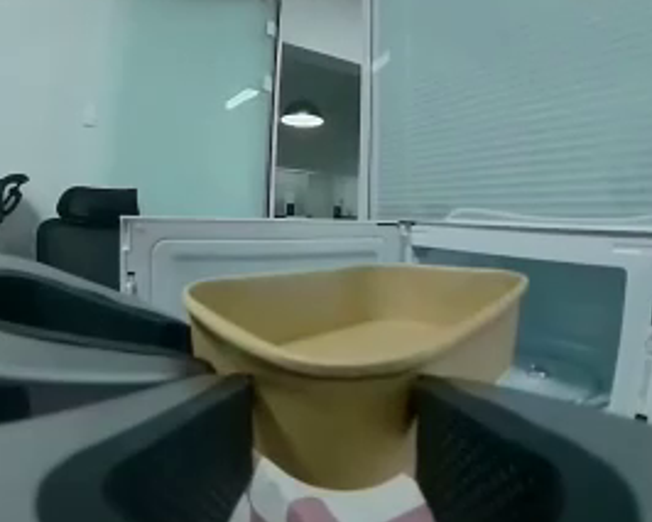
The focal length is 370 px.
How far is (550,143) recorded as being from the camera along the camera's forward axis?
0.665 meters

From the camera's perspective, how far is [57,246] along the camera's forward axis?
1251 millimetres

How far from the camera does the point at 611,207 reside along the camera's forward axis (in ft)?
1.897

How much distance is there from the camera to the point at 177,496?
0.079 metres

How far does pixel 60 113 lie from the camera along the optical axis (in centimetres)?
139.7

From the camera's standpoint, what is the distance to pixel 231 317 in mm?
176

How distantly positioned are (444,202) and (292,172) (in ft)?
3.869

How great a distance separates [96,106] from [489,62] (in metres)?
1.662

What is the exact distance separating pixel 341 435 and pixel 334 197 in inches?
62.61

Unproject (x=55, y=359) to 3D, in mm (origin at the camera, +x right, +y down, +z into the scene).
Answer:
(-75, 30, 91)

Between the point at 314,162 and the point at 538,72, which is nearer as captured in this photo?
the point at 538,72

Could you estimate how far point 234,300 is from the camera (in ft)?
0.582

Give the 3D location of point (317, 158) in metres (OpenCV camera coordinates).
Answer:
(-0.044, -0.511, 1.783)

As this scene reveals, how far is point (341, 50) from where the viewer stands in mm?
1562

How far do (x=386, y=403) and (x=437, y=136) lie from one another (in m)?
0.934

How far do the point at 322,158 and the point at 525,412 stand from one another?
1756 mm

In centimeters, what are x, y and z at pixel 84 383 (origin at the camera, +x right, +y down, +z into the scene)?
(-6.5, 3.5, 9.1)

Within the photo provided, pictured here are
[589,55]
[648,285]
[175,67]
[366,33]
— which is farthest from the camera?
[175,67]

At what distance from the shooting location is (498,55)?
73.5cm

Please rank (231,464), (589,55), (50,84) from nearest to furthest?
(231,464)
(589,55)
(50,84)

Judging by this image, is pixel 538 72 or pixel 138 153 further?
pixel 138 153

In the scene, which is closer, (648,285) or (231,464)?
(231,464)

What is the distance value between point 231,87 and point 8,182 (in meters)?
1.162
